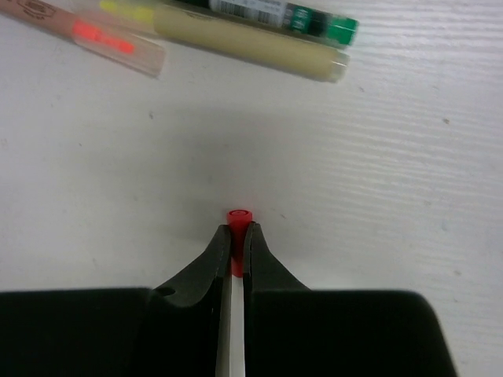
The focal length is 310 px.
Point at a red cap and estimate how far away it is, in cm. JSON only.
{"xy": [240, 219], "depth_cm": 14.3}
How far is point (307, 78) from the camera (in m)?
0.134
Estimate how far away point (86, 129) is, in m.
0.156
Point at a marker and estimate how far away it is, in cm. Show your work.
Location: (137, 53)
Opposite edges: (77, 43), (86, 20)
Size in pixels = √((86 − 77)² + (43 − 20)²) = 25 px
True size ≈ 1.1 cm
Distance from the camera = focal length × true size ÷ size in pixels = 310 × 1.1 ÷ 25 = 13.6 cm
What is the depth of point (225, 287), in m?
0.077
